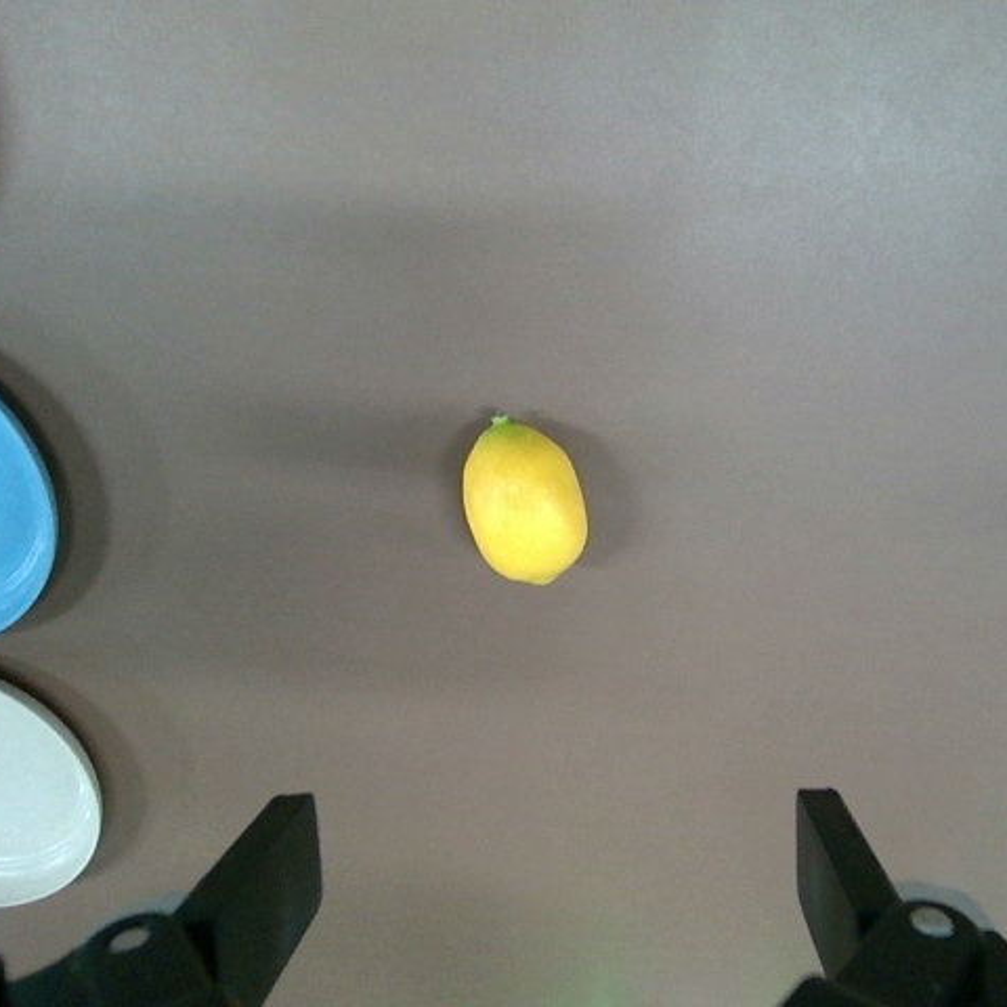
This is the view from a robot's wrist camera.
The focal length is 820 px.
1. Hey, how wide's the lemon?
2.6 inches
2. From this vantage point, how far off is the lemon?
16.2 inches
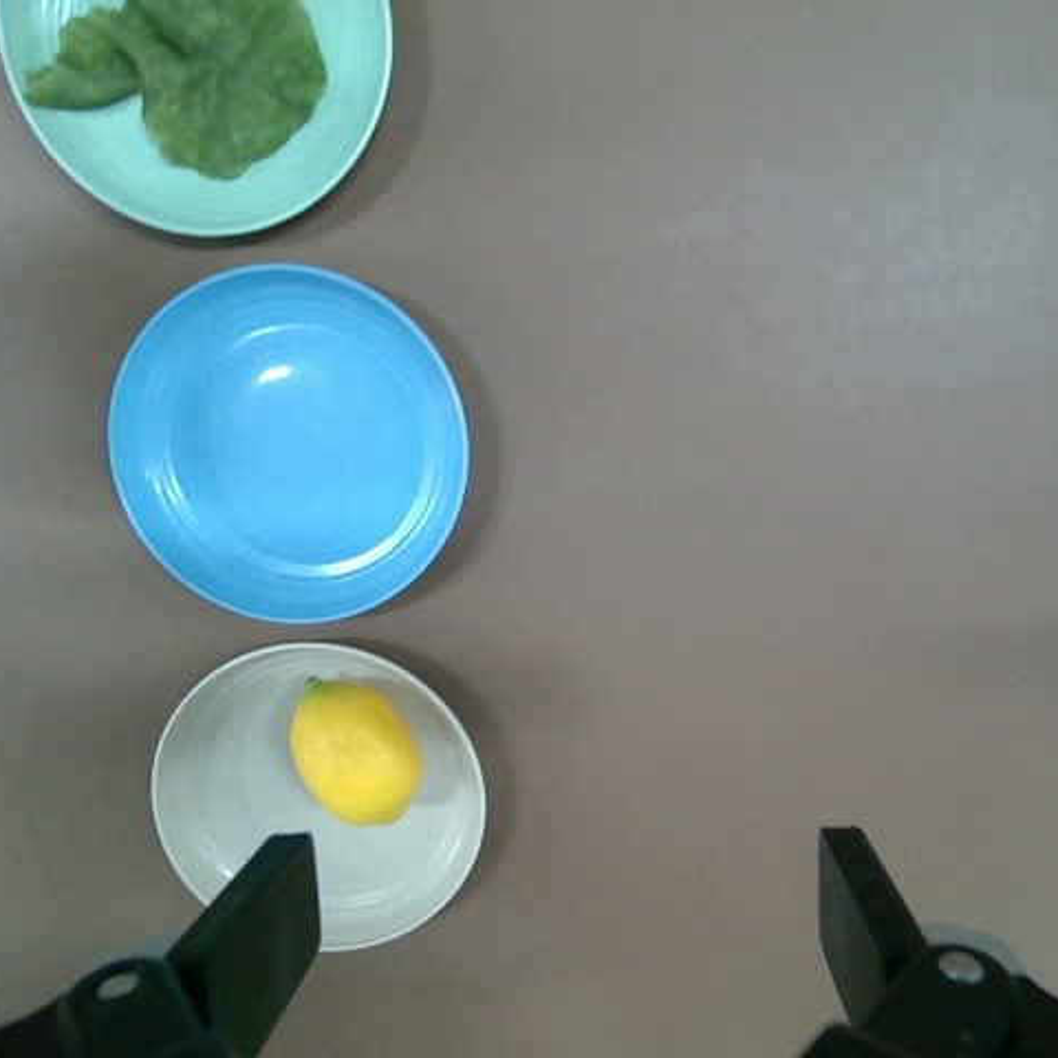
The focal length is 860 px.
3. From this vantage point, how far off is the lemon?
18.2 inches
